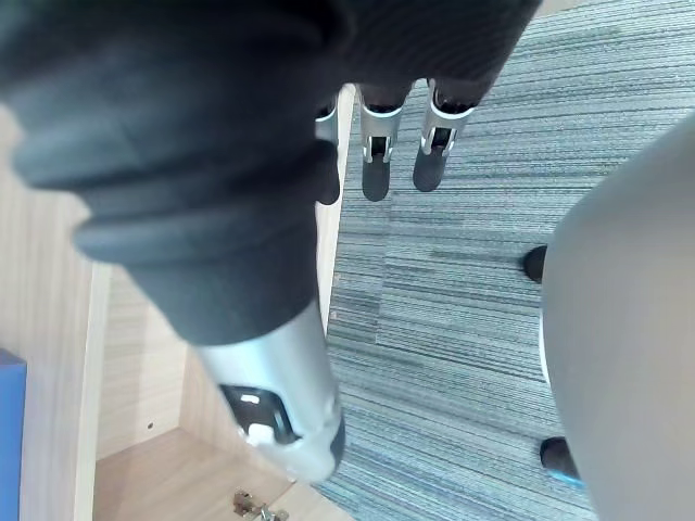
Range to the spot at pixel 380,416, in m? The spot at pixel 380,416 lies at roughly 0.662 m from the camera.
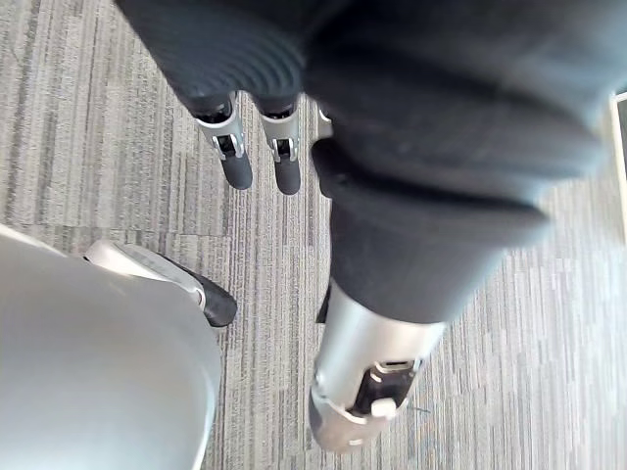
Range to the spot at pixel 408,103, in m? The spot at pixel 408,103 lies at roughly 0.045 m from the camera.
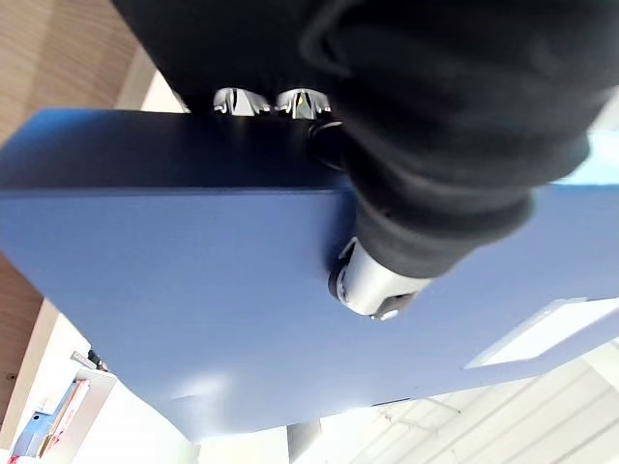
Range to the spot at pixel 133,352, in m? The spot at pixel 133,352 lies at roughly 0.119 m from the camera.
